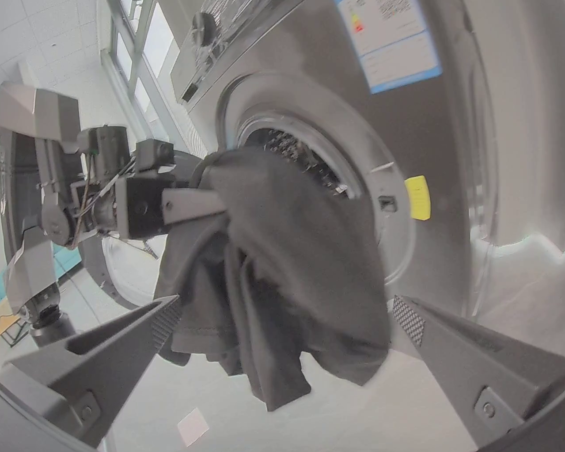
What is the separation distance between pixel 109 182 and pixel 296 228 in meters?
0.22

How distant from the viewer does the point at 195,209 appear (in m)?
0.17

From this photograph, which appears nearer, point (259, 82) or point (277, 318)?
point (277, 318)

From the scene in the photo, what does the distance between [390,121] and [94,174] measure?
315mm

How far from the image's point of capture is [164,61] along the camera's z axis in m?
1.75

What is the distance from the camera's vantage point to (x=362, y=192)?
11.48 inches

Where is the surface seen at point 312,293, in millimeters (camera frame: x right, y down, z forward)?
(17, 40, 135)

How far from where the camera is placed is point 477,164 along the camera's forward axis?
168mm

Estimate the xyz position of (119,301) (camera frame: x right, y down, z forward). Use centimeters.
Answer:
(-42.8, 21.7, 53.5)

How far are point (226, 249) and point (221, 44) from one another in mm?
304

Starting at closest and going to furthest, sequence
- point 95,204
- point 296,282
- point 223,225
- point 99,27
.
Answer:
1. point 296,282
2. point 223,225
3. point 95,204
4. point 99,27

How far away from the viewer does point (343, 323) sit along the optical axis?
0.449 feet

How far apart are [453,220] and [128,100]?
4475mm

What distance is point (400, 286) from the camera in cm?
35.1

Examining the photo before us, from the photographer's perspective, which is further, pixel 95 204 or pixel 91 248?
pixel 91 248

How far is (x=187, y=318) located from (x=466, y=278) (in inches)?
12.18

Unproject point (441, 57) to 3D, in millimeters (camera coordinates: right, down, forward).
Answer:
(125, -124, 123)

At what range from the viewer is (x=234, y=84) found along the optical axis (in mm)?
319

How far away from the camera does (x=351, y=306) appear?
0.451ft

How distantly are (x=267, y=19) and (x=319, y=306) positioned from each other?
0.29m

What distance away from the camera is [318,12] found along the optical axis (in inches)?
6.16

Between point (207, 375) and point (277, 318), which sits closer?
point (277, 318)

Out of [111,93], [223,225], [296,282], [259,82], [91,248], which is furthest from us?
[111,93]
